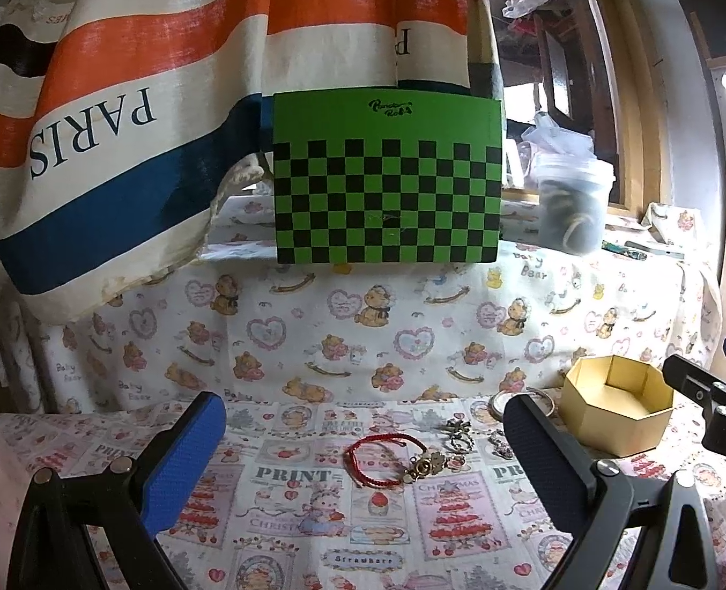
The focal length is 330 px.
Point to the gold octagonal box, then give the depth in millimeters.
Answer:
[616, 414], 192 millimeters

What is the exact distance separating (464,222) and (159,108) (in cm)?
27.1

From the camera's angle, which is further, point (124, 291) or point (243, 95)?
point (124, 291)

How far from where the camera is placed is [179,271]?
26.2 centimetres

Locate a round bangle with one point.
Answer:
(495,405)

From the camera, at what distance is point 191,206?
9.90 inches

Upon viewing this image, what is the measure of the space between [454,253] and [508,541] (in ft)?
0.683

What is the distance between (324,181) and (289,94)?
0.237 feet

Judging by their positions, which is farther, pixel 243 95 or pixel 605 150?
pixel 605 150

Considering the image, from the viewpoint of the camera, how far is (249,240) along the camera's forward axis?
0.358 meters

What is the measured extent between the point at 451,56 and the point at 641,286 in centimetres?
33.1

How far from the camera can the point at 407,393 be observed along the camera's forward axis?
30.7 cm

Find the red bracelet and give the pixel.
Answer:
(383, 459)

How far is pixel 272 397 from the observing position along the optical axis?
11.83 inches

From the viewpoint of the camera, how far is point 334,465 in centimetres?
21.6

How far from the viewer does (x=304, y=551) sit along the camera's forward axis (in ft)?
0.473

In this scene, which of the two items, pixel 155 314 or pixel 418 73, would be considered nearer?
pixel 155 314

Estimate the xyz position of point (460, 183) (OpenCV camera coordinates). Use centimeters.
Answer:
(7.2, -8.3, 22.6)

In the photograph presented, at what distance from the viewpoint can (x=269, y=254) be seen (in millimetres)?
277

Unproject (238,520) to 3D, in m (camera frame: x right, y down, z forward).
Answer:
(-0.079, 0.142, 0.162)
